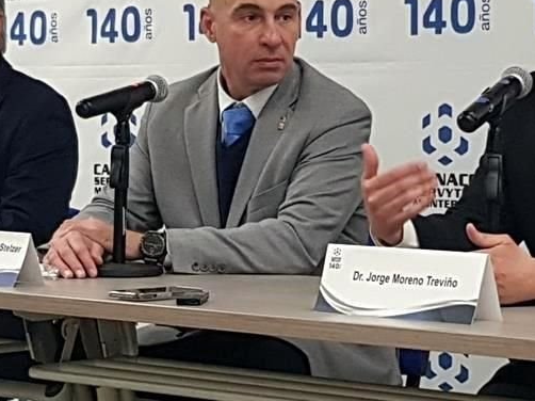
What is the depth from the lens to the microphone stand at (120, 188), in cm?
490.8
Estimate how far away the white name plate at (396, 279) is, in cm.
389.9
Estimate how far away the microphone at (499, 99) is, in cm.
416.4
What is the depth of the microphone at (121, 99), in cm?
486.9
